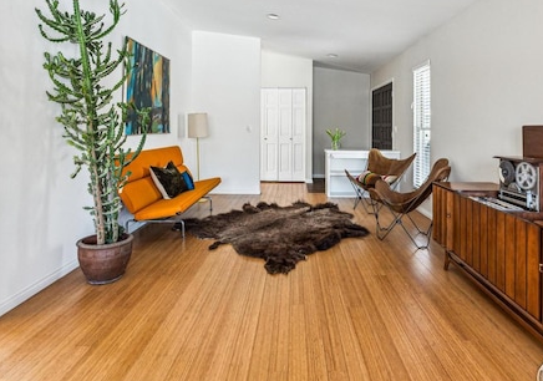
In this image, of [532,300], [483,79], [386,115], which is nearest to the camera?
[532,300]

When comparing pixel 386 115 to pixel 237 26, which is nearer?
pixel 237 26

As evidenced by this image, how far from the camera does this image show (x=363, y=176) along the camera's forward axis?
18.4 ft

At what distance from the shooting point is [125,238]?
3081 mm

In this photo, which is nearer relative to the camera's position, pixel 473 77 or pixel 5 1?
pixel 5 1

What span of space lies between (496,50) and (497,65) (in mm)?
146

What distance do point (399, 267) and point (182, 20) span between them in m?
4.93

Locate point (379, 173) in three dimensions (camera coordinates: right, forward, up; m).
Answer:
(1.70, 5.66, 0.28)

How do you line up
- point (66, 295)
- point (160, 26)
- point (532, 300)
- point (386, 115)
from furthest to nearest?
point (386, 115) → point (160, 26) → point (66, 295) → point (532, 300)

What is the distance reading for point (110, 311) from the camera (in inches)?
98.8

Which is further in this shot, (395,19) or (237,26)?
(237,26)

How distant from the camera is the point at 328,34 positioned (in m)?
5.62

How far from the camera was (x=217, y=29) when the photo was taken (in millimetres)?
6138

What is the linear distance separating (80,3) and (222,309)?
9.12ft

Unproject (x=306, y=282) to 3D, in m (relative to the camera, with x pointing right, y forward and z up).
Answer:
(0.28, 2.92, -0.70)

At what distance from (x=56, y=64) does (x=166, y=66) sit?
2583 mm

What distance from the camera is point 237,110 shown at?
6588 millimetres

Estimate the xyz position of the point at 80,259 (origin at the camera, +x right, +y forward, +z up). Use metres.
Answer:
(-1.41, 2.86, -0.50)

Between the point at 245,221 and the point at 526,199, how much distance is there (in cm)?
320

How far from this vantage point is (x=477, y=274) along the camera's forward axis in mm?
2558

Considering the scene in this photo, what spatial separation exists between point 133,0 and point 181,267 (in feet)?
9.81

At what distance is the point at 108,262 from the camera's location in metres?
2.86

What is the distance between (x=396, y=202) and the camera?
12.2ft
